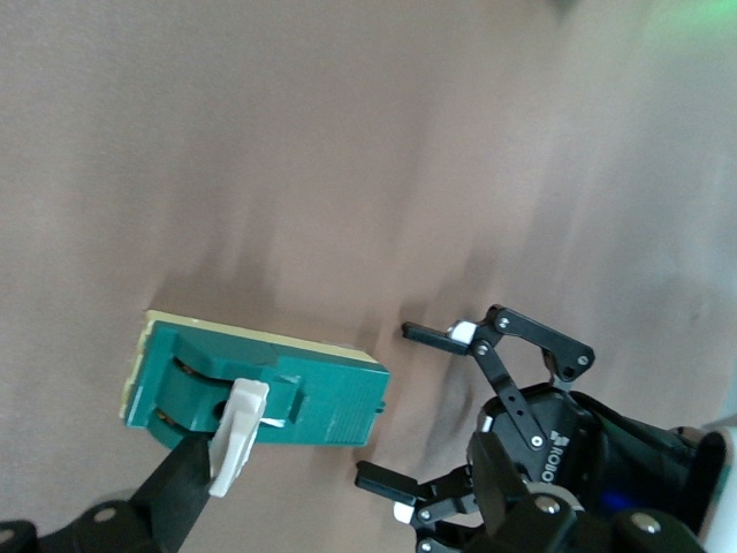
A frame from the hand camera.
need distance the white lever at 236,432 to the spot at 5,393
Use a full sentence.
The segment joining the white lever at 236,432 and the spot at 5,393 has a length of 0.104 meters.
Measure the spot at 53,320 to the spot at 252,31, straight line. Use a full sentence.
A string stretched from the spot at 53,320 to the spot at 252,31 would measure 0.147 meters.
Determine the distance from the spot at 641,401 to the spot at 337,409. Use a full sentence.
The distance of the spot at 641,401 from the spot at 337,409 is about 0.389 meters.
